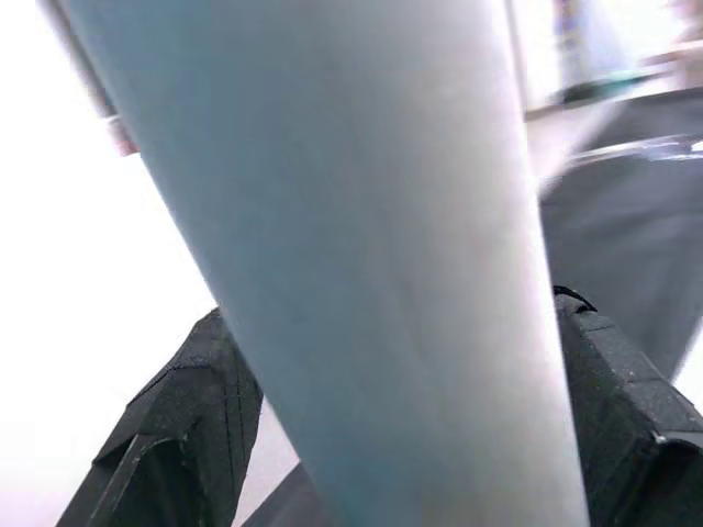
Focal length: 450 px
- What's the camera depth reading for the leg @ (363, 276)?
- 5 centimetres.
- Given the point at (370, 506) and the point at (292, 25), return the one closer to the camera.
- The point at (292, 25).
- Check: the point at (234, 399) nearer than 5.7 centimetres to camera?
- Nope.
- The point at (231, 201) is how far from the camera?
- 5 centimetres.
- Based on this photo, what's the distance between the point at (234, 399) and the point at (231, 201)?
- 4 centimetres.
